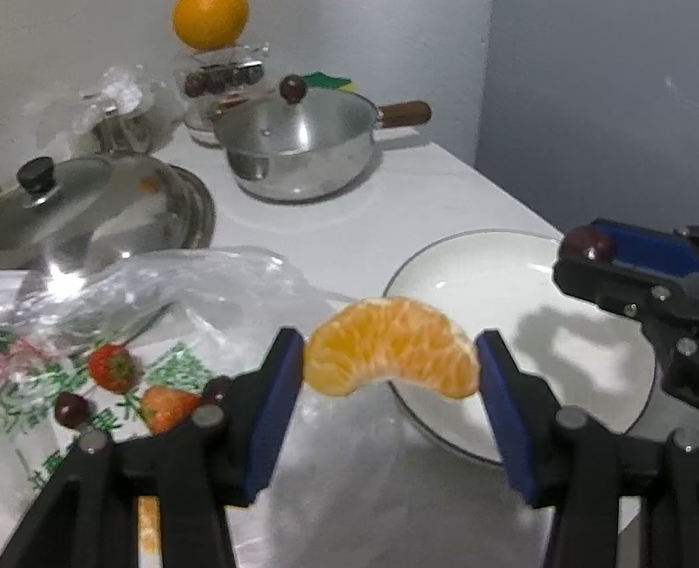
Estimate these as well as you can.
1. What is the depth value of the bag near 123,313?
Around 23.9cm.
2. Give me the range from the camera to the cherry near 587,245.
Depth: 14.6cm.
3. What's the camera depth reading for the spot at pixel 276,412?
9.5cm.
